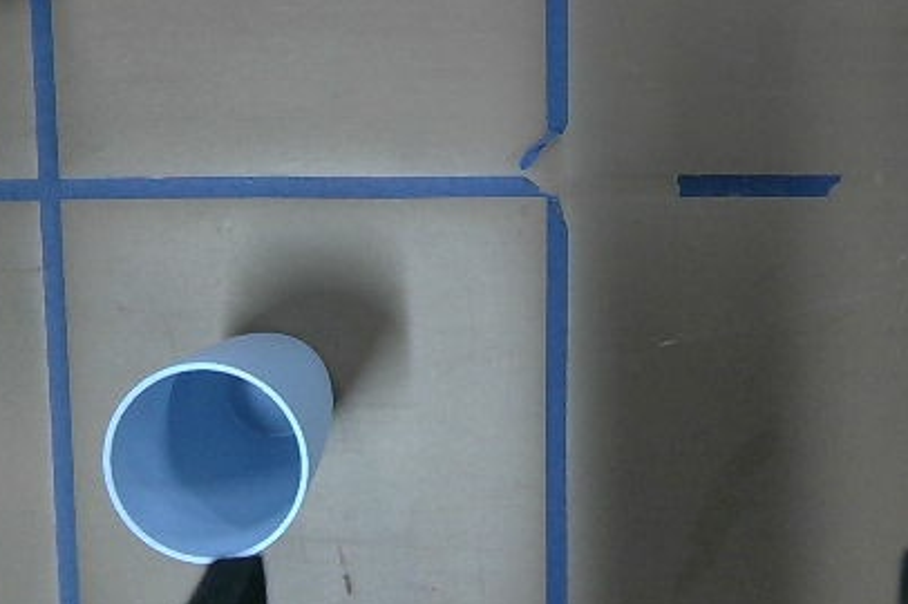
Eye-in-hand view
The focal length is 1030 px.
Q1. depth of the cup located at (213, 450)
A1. 46.8 cm.

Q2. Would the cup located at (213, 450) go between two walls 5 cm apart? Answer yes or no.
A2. No.

